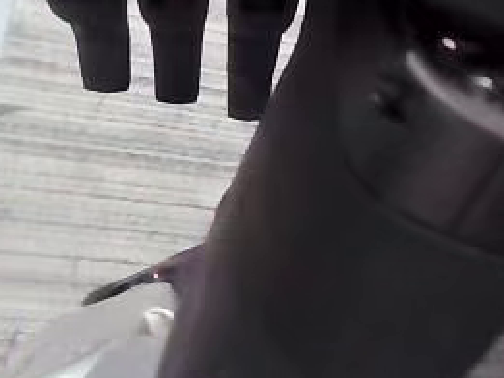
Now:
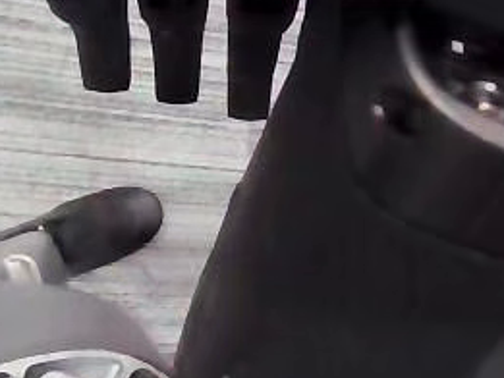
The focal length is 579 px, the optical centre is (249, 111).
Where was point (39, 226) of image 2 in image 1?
on the gripper
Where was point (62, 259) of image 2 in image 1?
on the gripper
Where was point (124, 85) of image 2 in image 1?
on the gripper
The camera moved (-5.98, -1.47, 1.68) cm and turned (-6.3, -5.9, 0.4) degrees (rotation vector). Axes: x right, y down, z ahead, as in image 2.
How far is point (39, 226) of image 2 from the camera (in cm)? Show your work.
Match in image 1: it moves with the camera, so can't triangulate
Depth by eye ≈ 5.6 cm
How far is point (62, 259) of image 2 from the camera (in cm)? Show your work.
Match in image 1: it moves with the camera, so can't triangulate
Depth by eye ≈ 6.0 cm
